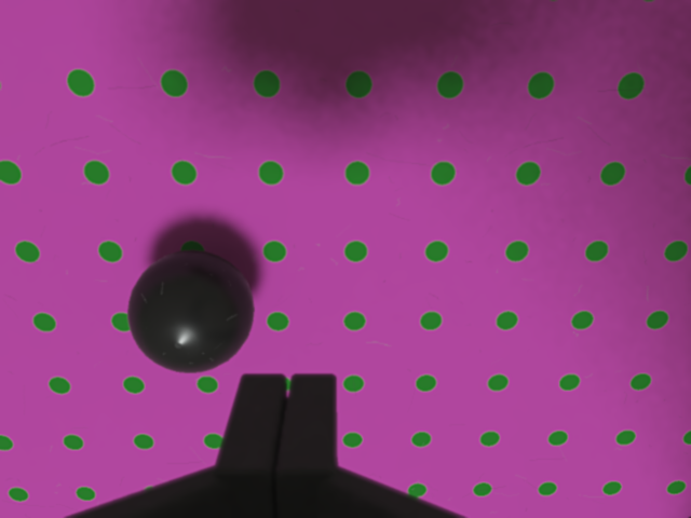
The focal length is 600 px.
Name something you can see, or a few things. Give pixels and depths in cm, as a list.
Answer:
- ball [190,311]: 18.7 cm

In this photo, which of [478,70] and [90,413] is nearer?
[478,70]

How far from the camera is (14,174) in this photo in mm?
208

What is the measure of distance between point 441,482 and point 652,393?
101mm

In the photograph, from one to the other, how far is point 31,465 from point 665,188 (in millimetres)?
285

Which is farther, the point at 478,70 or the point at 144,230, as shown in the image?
the point at 144,230

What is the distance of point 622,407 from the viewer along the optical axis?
25.8 centimetres

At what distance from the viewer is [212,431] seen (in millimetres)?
258

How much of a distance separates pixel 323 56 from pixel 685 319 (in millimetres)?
176

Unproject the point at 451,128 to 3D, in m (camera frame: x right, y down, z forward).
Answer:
(0.037, -0.045, 0.204)

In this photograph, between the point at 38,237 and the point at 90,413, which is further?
the point at 90,413

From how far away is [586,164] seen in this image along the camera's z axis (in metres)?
0.211

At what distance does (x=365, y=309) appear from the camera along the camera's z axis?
0.234m

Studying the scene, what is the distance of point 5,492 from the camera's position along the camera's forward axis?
27.1 cm

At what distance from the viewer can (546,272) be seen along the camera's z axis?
229 mm

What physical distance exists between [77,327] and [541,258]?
0.599 feet

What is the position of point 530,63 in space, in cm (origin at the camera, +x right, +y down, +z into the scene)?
(6.1, -6.4, 19.6)

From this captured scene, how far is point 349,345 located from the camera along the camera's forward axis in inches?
9.50
